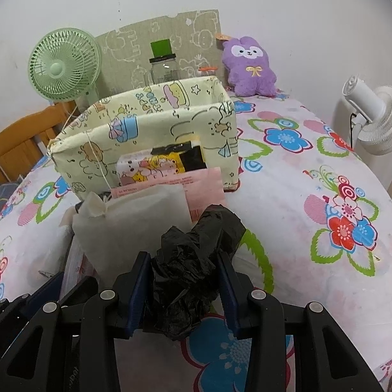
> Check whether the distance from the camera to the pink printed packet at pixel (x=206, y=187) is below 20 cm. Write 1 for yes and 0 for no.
1
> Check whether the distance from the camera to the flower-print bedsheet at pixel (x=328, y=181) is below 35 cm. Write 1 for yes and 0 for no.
1
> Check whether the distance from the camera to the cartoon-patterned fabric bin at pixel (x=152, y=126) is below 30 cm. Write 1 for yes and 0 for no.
1
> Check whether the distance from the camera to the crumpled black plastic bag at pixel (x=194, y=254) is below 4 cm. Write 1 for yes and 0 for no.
0
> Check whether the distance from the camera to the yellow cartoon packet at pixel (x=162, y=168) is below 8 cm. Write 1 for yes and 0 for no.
0
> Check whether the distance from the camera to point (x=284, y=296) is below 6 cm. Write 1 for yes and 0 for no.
0
